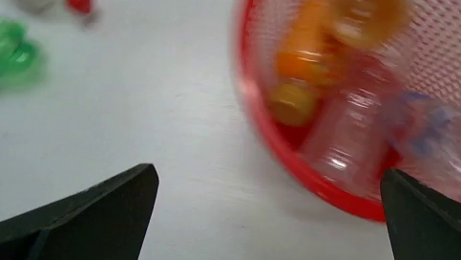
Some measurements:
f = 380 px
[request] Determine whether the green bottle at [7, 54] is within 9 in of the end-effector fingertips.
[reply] No
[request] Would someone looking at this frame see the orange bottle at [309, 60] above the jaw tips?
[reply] Yes.
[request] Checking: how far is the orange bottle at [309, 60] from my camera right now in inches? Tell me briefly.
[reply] Roughly 12.1 in.
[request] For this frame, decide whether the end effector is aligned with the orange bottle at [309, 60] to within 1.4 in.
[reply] No
